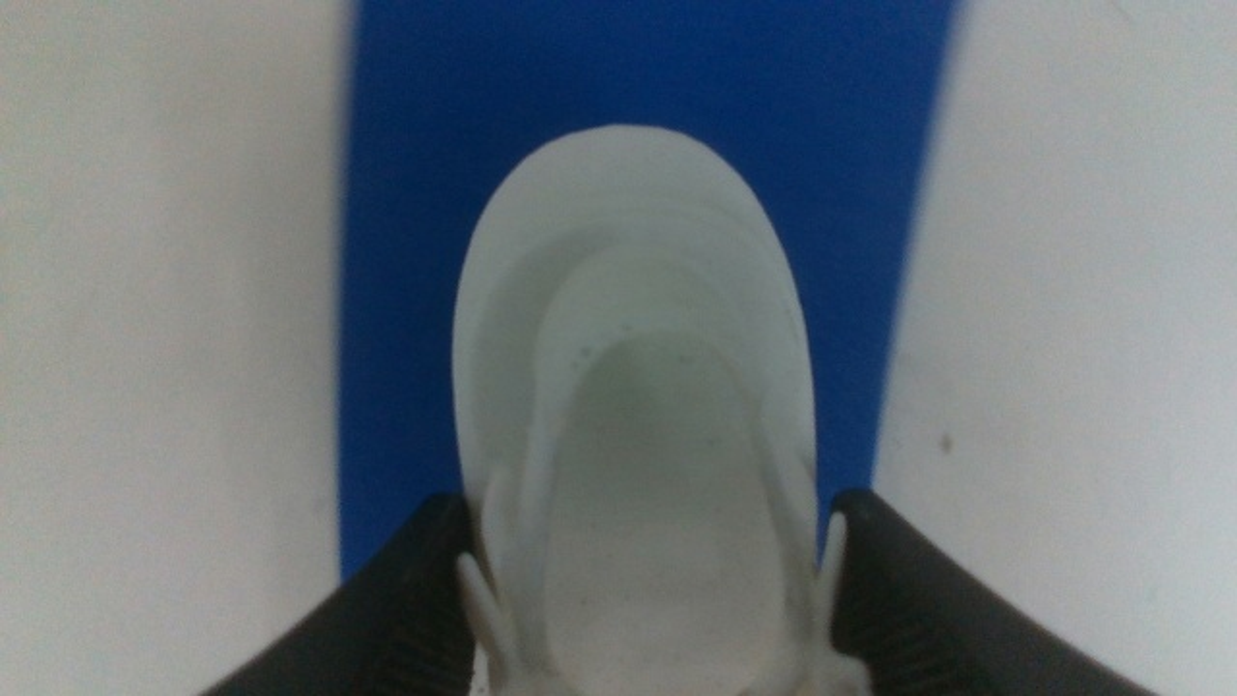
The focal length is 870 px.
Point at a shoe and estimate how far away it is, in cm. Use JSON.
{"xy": [629, 290], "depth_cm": 13.8}
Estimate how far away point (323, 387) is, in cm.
15.2
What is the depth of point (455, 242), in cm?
14.5
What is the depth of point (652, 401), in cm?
13.5
